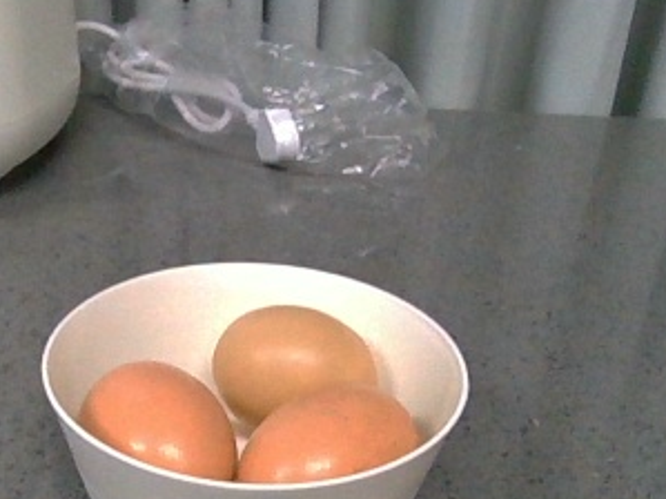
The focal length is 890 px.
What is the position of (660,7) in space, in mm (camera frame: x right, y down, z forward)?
(229, -169, 697)

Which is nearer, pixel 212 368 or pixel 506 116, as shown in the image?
pixel 212 368

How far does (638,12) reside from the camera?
69.1cm

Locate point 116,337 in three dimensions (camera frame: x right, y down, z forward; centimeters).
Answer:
(-6.8, 2.8, 27.3)

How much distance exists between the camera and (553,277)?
1.410 ft

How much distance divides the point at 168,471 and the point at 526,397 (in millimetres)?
159

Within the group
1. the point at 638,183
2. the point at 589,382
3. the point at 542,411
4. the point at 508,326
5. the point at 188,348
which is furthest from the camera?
the point at 638,183

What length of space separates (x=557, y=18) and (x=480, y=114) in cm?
8.5

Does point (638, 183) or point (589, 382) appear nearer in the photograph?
point (589, 382)

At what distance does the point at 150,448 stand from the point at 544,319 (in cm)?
21.7

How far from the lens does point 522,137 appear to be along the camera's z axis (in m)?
0.632

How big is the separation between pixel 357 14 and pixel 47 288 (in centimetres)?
35.9

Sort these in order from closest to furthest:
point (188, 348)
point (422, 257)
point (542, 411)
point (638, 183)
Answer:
point (188, 348) < point (542, 411) < point (422, 257) < point (638, 183)

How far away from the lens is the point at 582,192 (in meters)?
0.539

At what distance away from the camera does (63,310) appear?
1.179 feet

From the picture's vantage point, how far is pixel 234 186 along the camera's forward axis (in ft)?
1.675

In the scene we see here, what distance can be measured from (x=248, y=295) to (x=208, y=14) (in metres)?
0.378

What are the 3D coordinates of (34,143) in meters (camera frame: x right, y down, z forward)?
(-0.163, -0.058, 0.476)

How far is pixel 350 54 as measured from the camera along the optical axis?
0.581 meters

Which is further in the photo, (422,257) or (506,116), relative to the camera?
(506,116)

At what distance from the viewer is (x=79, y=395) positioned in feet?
0.809

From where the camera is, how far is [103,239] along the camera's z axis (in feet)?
1.408

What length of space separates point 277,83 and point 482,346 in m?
0.256
